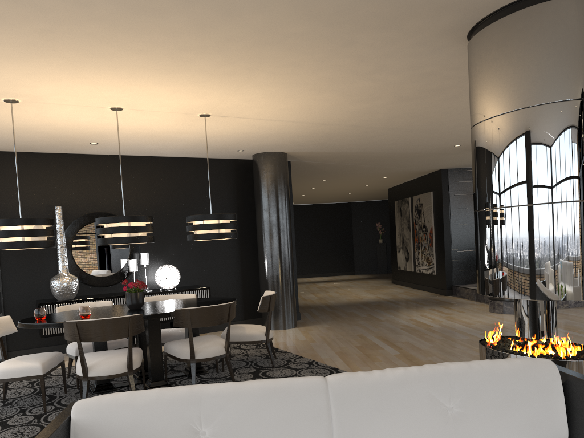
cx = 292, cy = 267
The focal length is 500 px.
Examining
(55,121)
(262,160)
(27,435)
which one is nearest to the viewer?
(27,435)

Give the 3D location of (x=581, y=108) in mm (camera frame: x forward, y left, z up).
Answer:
(2953, -1698, 930)

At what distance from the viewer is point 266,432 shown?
6.16 feet

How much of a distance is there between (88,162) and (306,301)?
5.74 meters

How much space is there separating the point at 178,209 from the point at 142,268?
1.04 m

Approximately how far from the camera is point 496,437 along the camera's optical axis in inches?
78.0

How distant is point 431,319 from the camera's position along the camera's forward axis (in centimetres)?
802

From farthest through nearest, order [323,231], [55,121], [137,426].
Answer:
[323,231] → [55,121] → [137,426]

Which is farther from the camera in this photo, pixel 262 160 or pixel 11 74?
pixel 262 160

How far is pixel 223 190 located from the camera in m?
8.01

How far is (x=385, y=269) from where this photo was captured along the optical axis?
18575mm

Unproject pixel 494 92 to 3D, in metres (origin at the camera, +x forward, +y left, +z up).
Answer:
(3.26, -1.31, 1.13)

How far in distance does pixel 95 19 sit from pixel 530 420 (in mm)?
3150

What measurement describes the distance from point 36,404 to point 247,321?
4018 mm

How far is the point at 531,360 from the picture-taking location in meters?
2.08

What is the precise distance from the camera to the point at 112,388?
4817 mm

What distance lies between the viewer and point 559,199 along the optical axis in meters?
3.01

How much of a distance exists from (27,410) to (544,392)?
411 cm

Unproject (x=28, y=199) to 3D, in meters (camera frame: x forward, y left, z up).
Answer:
(6.68, 3.50, 0.90)

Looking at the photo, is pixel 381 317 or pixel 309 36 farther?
pixel 381 317

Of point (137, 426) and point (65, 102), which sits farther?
point (65, 102)

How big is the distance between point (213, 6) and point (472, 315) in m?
6.60

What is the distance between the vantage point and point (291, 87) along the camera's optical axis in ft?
14.9
